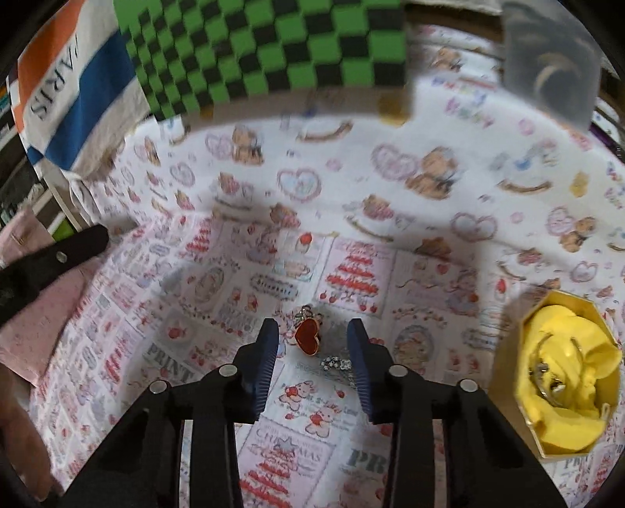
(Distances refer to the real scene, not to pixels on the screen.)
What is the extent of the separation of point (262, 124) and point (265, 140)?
0.01 m

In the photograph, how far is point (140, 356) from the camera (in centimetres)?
16.0

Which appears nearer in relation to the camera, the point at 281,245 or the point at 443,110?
the point at 443,110

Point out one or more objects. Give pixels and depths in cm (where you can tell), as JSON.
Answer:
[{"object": "gold octagonal box", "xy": [508, 375]}, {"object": "grey translucent container", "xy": [551, 59]}, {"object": "tablecloth", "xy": [352, 188], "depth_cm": 16.1}, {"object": "red heart pendant", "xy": [308, 337], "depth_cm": 15.8}, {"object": "green checkered box", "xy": [270, 51]}]

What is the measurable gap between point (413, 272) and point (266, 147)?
0.15 metres

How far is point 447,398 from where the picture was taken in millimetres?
65

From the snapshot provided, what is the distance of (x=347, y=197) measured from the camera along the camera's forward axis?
0.17 meters

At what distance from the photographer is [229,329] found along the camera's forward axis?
0.17 metres

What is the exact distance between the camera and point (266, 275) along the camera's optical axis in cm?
20.2

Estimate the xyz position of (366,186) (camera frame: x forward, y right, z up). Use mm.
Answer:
(156, 37, 52)

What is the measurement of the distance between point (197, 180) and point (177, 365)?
17.5 centimetres

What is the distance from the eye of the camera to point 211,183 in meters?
0.21

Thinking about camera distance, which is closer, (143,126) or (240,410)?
(240,410)

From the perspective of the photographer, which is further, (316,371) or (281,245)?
(281,245)

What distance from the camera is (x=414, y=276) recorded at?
17.4cm

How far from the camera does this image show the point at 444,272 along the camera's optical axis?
0.17m

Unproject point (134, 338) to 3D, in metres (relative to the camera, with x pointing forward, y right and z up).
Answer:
(0.172, -0.167, -0.070)

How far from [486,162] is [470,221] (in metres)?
0.05
